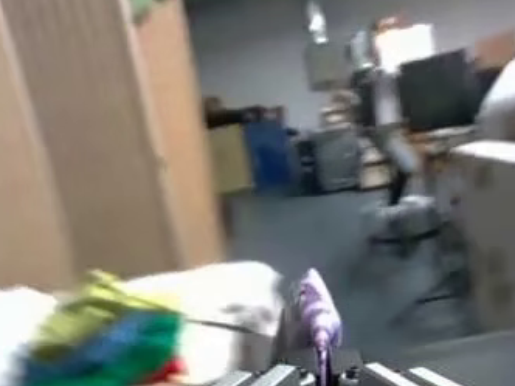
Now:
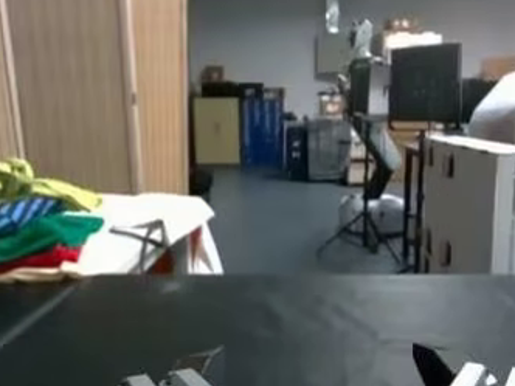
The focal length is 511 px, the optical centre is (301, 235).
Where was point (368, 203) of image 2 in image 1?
[392, 210]
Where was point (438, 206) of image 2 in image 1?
[475, 216]
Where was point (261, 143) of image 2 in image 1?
[269, 162]
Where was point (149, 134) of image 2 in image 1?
[178, 190]
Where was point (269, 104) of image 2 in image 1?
[270, 124]
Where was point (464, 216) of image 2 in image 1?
[507, 224]
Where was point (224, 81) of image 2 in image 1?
[224, 110]
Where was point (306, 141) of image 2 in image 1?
[315, 154]
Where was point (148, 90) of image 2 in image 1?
[170, 149]
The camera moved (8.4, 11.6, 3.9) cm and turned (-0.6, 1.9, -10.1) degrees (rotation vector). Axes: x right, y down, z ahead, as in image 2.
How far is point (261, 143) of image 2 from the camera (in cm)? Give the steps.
In image 1: (269, 162)
Lens distortion: small
Without the rotation = (269, 162) rotated by (0.6, -1.9, 10.1) degrees = (266, 150)
Shift in y = 150 − 143 = 7 px, too small to triangulate
Estimated depth ≈ 749.1 cm
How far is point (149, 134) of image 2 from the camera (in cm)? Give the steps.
In image 1: (178, 190)
Lens distortion: small
Without the rotation = (178, 190) rotated by (0.6, -1.9, 10.1) degrees = (170, 162)
Shift in y = 162 − 134 = 28 px
Pixels from centre = 162 − 235 = -73 px
Depth = (focal length × move down − pixels from centre × move ahead) ÷ shift = (511 × 11.6 − (-73) × 3.9) ÷ 28 = (5927.6 − (-284.7)) ÷ 28 = 6212.3 ÷ 28 = 221.9 cm
